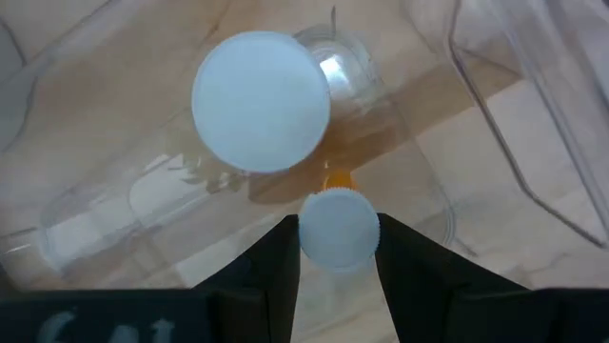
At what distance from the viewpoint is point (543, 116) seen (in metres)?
0.159

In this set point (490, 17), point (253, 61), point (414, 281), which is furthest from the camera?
point (490, 17)

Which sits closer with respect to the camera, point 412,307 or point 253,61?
point 412,307

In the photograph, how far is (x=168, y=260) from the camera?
0.190m

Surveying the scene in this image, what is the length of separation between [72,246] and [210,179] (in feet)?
0.339

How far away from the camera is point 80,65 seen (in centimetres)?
17.4

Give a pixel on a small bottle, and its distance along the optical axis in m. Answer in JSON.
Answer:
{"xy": [339, 229], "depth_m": 0.100}

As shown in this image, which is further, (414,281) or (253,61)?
(253,61)

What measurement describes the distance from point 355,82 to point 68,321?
15.3cm

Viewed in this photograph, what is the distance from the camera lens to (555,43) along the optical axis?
0.153 meters

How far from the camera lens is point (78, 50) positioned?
0.568ft

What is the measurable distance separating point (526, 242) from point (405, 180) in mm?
77

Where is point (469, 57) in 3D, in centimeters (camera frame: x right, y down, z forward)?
(8.3, -6.0, 15.7)

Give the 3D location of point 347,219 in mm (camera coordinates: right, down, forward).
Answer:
(13, 15, 100)

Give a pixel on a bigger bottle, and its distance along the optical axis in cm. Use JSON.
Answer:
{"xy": [262, 101], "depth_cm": 9.8}

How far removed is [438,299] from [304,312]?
0.469 ft

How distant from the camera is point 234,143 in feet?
0.329

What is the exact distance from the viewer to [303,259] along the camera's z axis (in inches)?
7.18

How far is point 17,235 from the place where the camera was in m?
0.195
